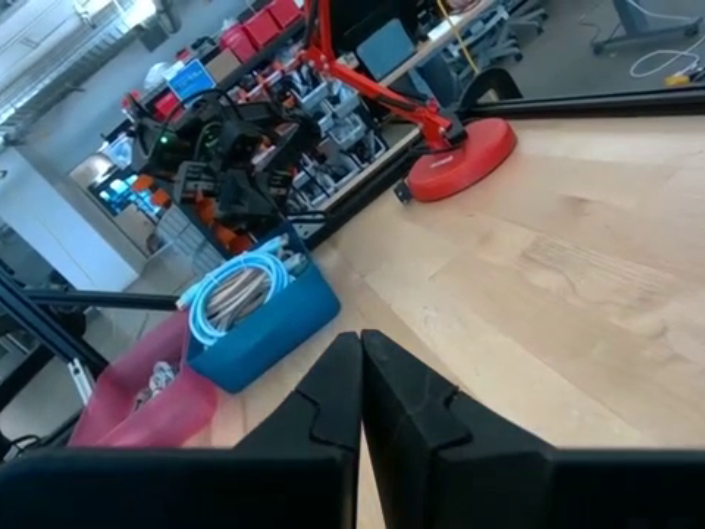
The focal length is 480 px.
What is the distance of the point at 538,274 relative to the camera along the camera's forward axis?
386mm

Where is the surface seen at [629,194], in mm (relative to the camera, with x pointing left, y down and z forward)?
(-219, -55, 395)

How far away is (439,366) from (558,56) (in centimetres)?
366.3

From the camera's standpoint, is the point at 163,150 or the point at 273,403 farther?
the point at 163,150

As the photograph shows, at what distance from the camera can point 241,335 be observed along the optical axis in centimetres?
50.7

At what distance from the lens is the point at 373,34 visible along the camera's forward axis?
227.3 centimetres

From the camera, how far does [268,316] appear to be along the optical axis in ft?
1.672

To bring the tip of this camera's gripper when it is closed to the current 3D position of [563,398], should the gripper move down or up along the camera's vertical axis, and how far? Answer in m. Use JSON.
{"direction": "down", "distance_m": 0.059}

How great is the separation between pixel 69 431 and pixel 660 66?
2896 millimetres

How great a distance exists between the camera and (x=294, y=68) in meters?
2.176

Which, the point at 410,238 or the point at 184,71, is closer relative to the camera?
the point at 410,238

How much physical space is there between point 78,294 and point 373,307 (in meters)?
0.483

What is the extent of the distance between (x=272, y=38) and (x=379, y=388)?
234.8 centimetres

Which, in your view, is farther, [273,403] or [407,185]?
[407,185]

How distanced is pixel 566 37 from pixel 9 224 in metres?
5.314

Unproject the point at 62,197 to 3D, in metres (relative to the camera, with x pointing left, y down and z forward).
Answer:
(3.027, -0.698, 4.673)

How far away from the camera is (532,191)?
19.26 inches

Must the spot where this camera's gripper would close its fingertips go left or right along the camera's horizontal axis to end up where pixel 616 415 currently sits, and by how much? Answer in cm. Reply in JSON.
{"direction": "right", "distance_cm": 13.7}

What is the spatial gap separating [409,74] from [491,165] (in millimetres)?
2074

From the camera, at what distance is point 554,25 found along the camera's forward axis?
402.1 cm

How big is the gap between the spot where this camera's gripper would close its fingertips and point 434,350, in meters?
0.290

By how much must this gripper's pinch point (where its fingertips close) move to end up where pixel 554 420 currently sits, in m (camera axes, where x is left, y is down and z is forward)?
(-0.113, 0.070, 0.168)

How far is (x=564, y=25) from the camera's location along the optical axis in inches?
151.89

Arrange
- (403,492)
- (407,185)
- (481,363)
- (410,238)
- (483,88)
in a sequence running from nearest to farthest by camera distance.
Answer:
(403,492), (481,363), (410,238), (407,185), (483,88)

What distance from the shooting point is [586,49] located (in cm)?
320.1

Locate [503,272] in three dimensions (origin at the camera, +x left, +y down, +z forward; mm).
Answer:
(-127, 7, 415)

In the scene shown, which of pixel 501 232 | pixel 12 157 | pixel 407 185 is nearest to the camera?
pixel 501 232
